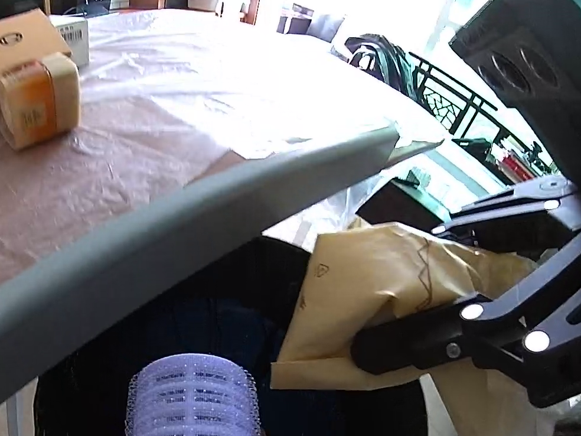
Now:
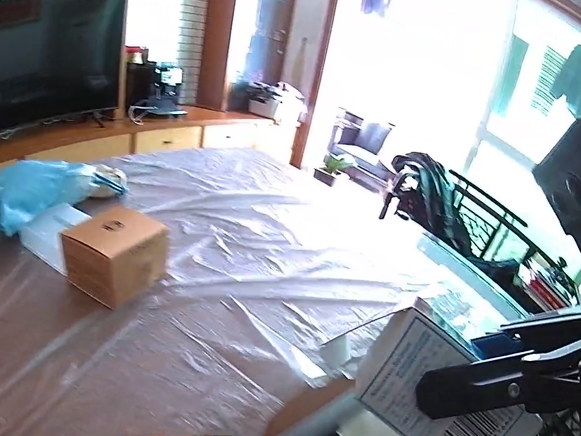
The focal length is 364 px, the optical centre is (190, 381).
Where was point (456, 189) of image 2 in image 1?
[417, 70]
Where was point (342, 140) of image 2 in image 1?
[292, 30]
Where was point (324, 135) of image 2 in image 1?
[271, 25]
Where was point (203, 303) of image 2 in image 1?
[104, 103]
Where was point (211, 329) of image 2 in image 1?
[111, 119]
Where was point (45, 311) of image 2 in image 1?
out of view
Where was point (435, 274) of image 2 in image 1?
[397, 99]
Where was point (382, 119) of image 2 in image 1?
[334, 9]
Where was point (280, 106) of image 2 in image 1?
out of view
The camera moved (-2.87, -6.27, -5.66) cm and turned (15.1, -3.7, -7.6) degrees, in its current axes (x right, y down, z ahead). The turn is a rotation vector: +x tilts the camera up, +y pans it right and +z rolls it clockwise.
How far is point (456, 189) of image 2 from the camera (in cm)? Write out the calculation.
Match in image 1: (417, 70)
Lens distortion: too large to triangulate
Depth ≈ 149.4 cm
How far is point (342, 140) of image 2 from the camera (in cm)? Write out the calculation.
Match in image 1: (292, 30)
Lens distortion: too large to triangulate
Depth ≈ 265.0 cm
